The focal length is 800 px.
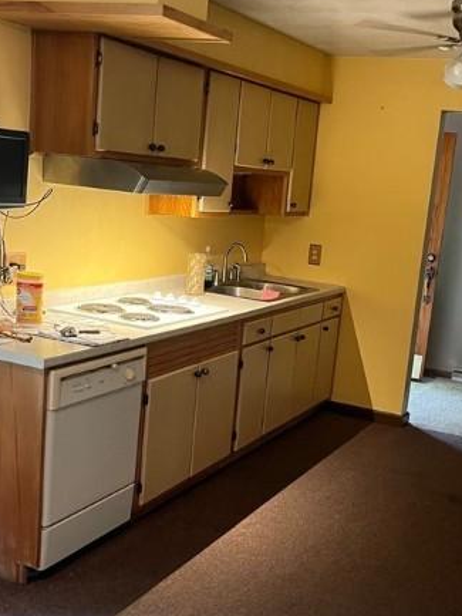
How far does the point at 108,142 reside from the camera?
3410 millimetres

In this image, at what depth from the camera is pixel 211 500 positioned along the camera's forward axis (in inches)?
155

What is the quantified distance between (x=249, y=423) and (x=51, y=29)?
7.34 feet

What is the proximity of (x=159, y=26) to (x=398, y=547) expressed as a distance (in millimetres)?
2434

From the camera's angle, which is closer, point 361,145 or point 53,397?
point 53,397

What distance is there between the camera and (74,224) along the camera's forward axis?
3883mm

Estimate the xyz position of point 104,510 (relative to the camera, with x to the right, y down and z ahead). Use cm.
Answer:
(-52, 83, 328)

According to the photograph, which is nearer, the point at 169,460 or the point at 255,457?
the point at 169,460

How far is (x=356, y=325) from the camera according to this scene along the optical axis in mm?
5632

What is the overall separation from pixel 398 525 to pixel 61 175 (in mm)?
2265

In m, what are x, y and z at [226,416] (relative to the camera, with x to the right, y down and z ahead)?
(-0.02, 0.57, 4.17)

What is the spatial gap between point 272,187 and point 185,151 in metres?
1.47

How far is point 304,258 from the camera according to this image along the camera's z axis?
5764 mm

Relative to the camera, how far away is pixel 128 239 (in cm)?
431

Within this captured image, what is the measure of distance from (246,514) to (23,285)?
1502 millimetres

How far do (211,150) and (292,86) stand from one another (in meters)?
0.99

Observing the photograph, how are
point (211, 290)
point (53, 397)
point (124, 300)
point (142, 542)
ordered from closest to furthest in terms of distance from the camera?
point (53, 397) → point (142, 542) → point (124, 300) → point (211, 290)

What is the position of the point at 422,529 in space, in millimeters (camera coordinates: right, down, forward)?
(927, 1072, 3787)

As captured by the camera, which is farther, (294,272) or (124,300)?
(294,272)

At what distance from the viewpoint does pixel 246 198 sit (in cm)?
551

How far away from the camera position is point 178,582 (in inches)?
122

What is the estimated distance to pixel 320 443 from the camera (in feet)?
16.3

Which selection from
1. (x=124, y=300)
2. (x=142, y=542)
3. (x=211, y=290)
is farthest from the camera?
(x=211, y=290)
